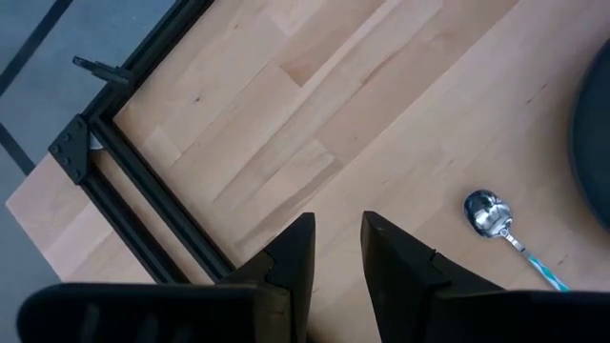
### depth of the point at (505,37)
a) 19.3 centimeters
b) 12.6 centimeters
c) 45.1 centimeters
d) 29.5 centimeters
d

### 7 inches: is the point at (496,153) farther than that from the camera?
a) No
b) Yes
b

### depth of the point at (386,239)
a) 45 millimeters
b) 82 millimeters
b

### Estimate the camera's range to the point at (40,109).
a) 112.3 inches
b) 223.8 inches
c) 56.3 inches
c

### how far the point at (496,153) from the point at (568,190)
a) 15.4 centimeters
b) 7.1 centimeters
b

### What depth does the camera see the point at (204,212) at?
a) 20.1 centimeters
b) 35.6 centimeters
b

